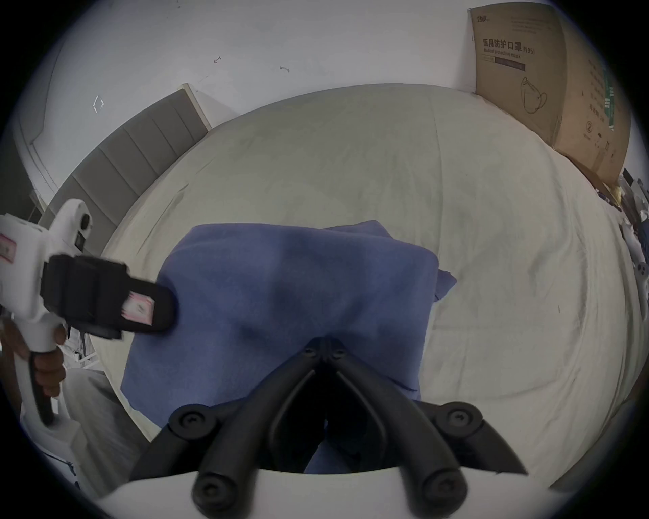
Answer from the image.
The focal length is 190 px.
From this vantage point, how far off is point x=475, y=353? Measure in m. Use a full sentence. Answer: Point x=475, y=353 has a depth from the camera of 0.091m.
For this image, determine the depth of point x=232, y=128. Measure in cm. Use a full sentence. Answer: The distance between the lens and point x=232, y=128 is 59.7cm.
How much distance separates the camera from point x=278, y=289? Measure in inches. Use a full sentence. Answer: Point x=278, y=289 sits 4.9in from the camera.
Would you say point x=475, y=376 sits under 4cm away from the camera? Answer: No
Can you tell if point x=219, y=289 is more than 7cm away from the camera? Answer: Yes
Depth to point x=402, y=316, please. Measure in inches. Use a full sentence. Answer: Along the camera's viewing axis, point x=402, y=316 is 4.0in out.
